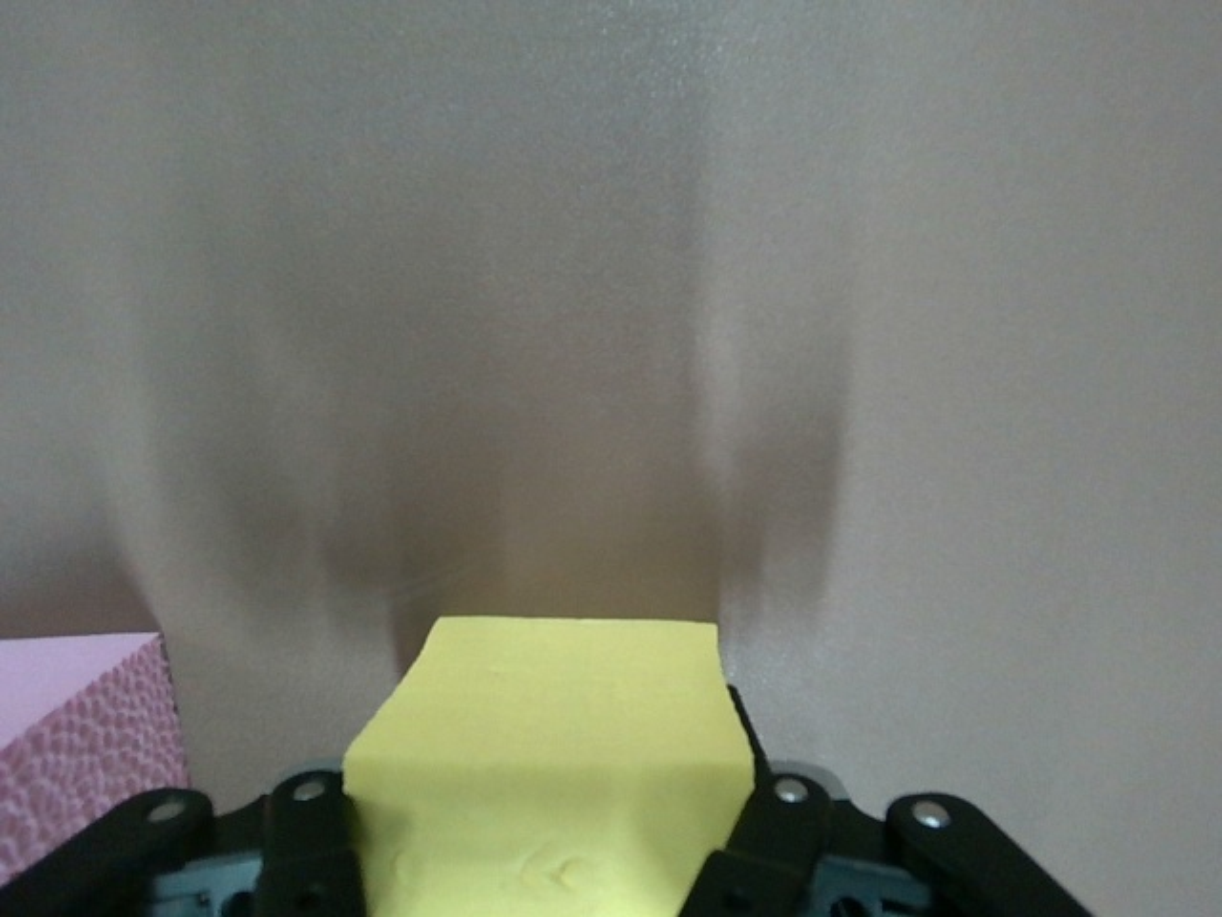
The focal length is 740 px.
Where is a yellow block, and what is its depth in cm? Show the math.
Pixel: (554, 765)
Edge pixels: (344, 767), (751, 767)
Span in the image = 751 − 344 = 407 px
Actual span ≈ 6.2 cm
Depth = focal length × actual span ÷ span in the image = 740 × 6.2 ÷ 407 = 11.3 cm
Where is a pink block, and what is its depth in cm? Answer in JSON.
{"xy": [90, 736], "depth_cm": 14.1}
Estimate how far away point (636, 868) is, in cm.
11.5
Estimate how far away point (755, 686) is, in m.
0.17
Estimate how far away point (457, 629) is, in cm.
15.7
